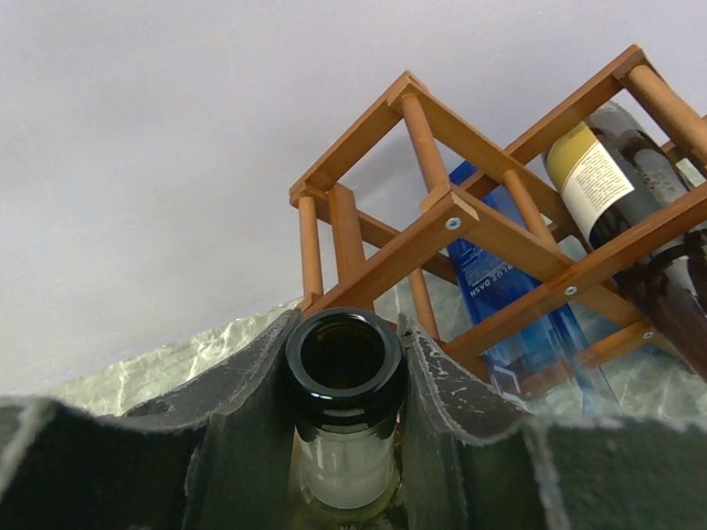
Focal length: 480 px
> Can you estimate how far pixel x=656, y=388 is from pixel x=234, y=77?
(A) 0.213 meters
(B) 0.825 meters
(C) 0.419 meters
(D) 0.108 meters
(C) 0.419 meters
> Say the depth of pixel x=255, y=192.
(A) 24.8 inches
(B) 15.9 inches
(B) 15.9 inches
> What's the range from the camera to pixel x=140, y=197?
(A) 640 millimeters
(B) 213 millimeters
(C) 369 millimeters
(C) 369 millimeters
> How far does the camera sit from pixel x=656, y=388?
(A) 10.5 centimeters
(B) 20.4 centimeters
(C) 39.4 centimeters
(C) 39.4 centimeters
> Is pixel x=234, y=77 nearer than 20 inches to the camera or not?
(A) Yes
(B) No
(A) Yes
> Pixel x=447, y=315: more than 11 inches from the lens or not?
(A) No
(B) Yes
(B) Yes
